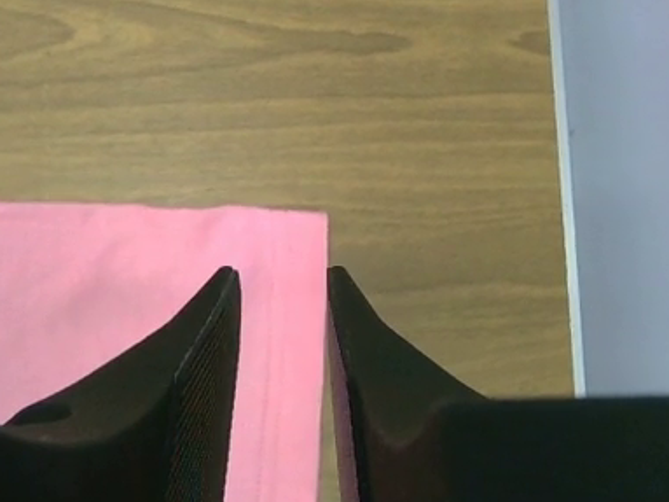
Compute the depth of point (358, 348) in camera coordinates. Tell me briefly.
About 0.100 metres from the camera.

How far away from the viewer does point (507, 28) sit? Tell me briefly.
Depth: 0.308 metres.

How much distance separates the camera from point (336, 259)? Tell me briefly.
0.275 metres, roughly.

